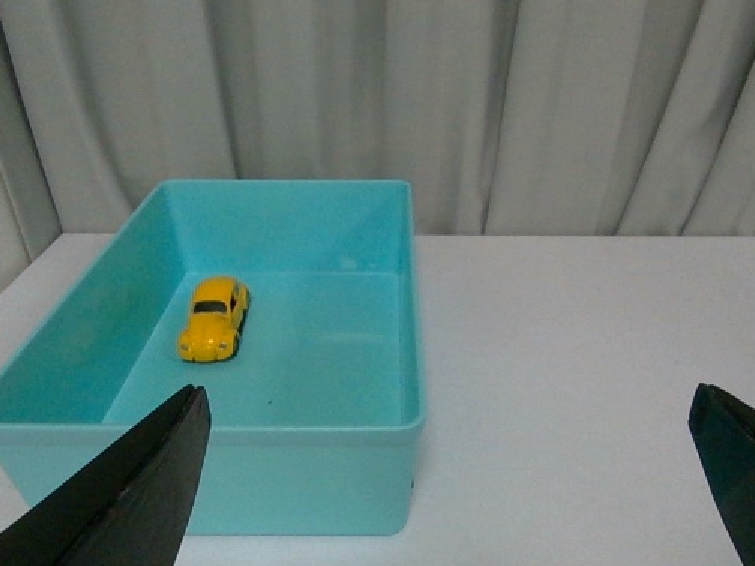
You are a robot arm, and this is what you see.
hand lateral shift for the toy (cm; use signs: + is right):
-14.7
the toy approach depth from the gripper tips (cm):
32.2
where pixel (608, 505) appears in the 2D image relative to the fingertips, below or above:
below
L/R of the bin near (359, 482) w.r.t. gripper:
left
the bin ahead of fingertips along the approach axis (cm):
14.8
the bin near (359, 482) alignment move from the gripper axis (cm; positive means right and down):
[-2.4, 20.0]
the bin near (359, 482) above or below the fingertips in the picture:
below
